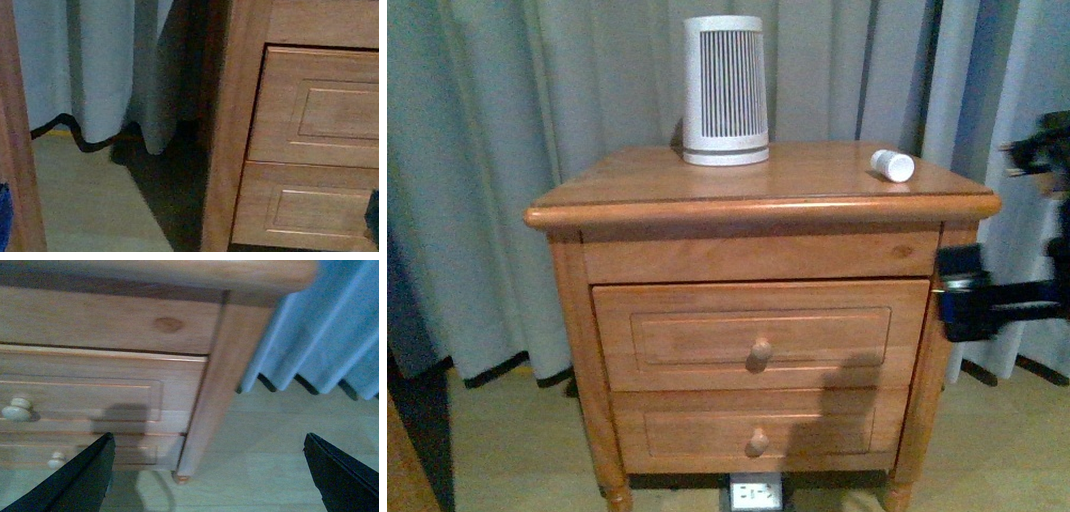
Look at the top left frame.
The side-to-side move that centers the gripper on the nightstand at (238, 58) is 8 centimeters to the right.
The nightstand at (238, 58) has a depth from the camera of 44 centimeters.
